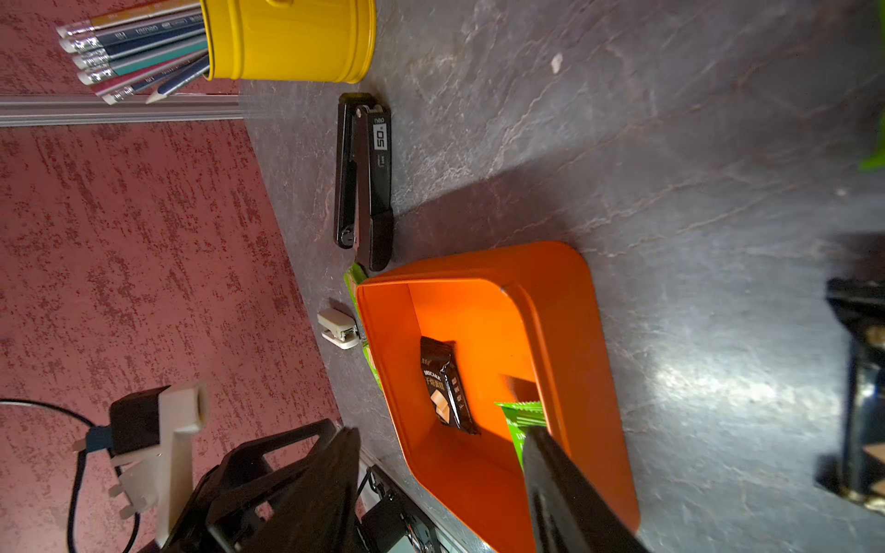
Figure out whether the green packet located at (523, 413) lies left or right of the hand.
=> right
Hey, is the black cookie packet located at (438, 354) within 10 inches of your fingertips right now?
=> yep
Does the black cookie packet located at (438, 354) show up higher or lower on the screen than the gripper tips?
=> higher
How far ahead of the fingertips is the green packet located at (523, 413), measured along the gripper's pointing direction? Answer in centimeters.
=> around 9.0 centimeters
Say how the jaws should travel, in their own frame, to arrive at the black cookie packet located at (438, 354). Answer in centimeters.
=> left: 0.1 centimeters; down: 10.8 centimeters; forward: 16.6 centimeters
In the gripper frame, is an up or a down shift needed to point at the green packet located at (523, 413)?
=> down
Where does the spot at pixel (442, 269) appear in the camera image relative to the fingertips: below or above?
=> above
